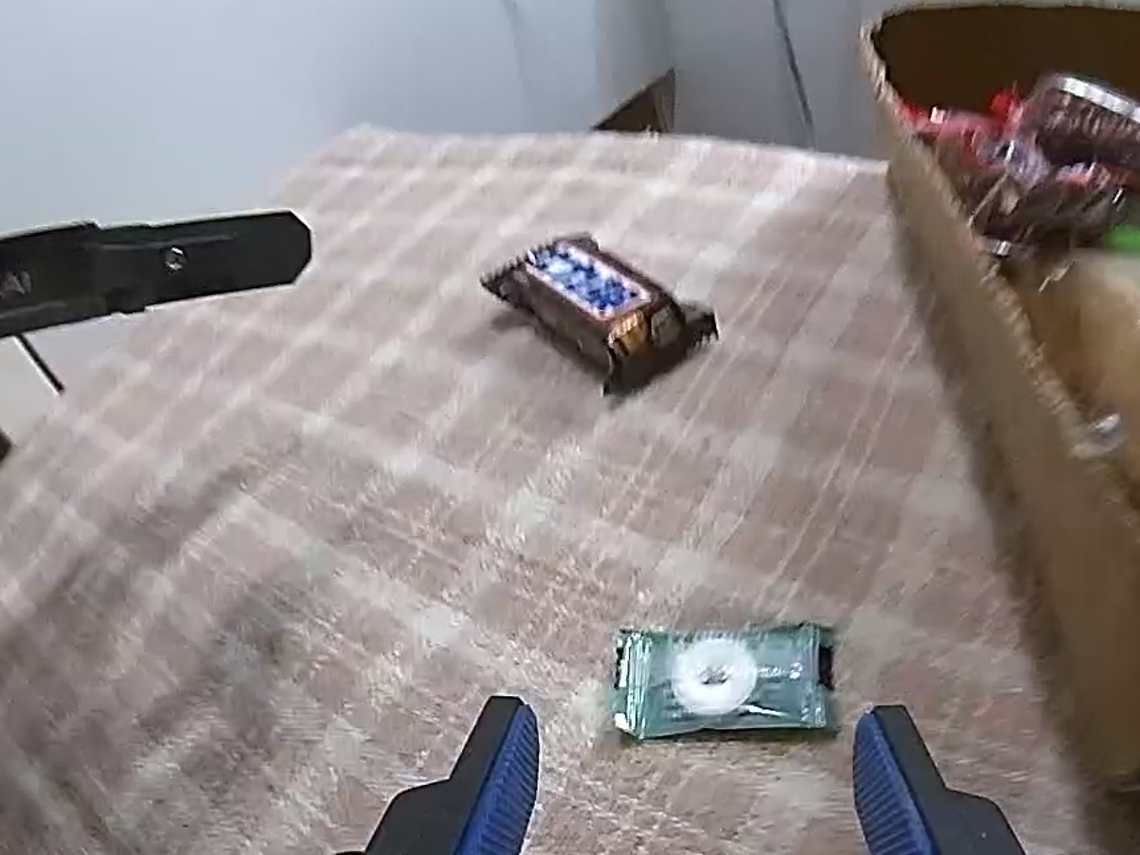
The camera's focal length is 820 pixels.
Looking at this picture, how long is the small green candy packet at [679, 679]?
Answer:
The actual length of the small green candy packet at [679, 679] is close to 4.6 cm.
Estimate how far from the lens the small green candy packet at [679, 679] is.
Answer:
The small green candy packet at [679, 679] lies at roughly 16.6 cm from the camera.
